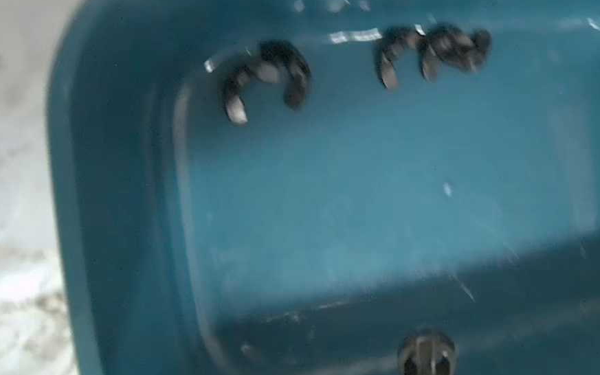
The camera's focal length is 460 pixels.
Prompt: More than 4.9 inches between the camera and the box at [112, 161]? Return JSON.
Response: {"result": true}

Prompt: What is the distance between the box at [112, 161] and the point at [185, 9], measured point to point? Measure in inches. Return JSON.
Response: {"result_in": 2.0}

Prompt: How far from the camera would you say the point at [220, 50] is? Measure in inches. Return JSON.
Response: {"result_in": 7.5}

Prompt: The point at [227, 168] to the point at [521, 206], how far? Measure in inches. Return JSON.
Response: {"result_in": 5.0}

